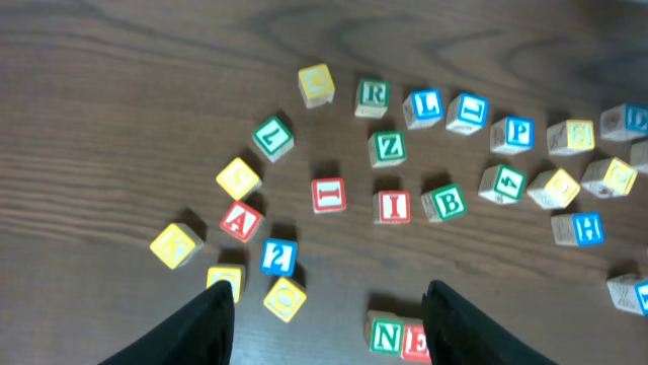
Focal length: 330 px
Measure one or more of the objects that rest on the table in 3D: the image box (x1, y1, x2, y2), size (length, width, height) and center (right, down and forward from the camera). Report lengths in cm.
- yellow letter block: [150, 223, 204, 270], [3.4, 3.4, 3.1], [-13.6, 5.9, 31.2] cm
- green letter block: [366, 311, 404, 356], [3.3, 3.2, 3.0], [5.6, 14.2, 31.6] cm
- green letter block: [253, 117, 294, 162], [3.3, 3.3, 3.0], [-5.0, -4.1, 33.3] cm
- green letter block: [421, 184, 467, 222], [3.3, 3.2, 3.0], [12.0, 2.2, 33.8] cm
- green letter block: [368, 131, 407, 167], [3.4, 3.2, 3.0], [6.3, -3.2, 34.1] cm
- yellow letter block: [299, 64, 335, 108], [3.4, 3.3, 3.1], [-0.9, -9.7, 34.4] cm
- green letter block: [354, 79, 390, 119], [3.3, 3.2, 3.0], [4.9, -8.5, 34.7] cm
- yellow letter block: [528, 168, 580, 210], [3.5, 3.4, 3.0], [24.3, 0.8, 34.9] cm
- blue letter block: [447, 93, 489, 135], [3.5, 3.3, 3.0], [15.2, -7.2, 35.3] cm
- yellow letter block: [581, 158, 638, 199], [3.4, 3.3, 3.1], [30.9, -0.4, 35.5] cm

